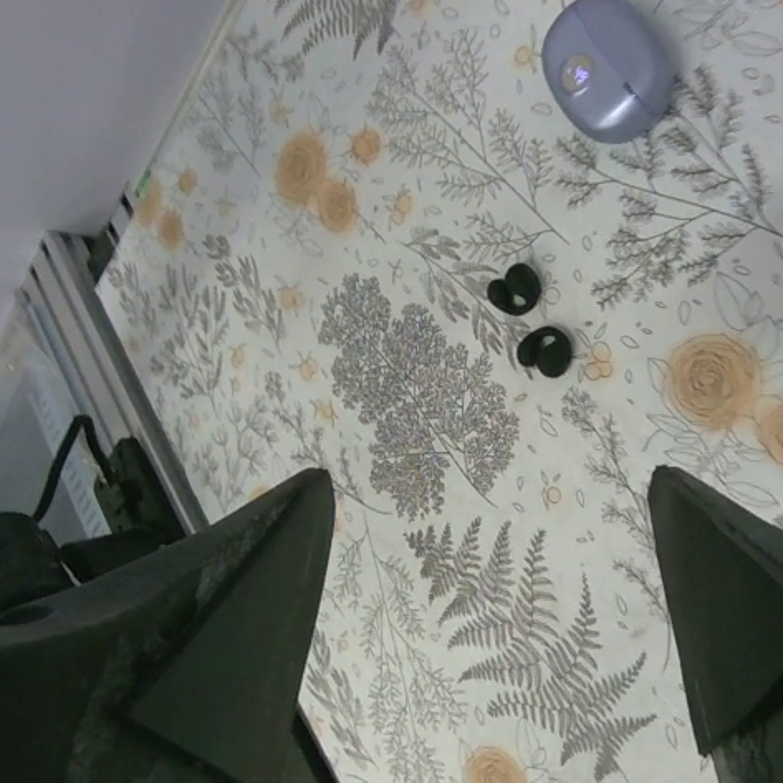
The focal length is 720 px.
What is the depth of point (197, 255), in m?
0.495
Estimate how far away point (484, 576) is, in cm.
36.9
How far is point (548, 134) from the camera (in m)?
0.336
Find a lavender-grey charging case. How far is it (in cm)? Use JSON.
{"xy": [608, 63], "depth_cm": 29.0}
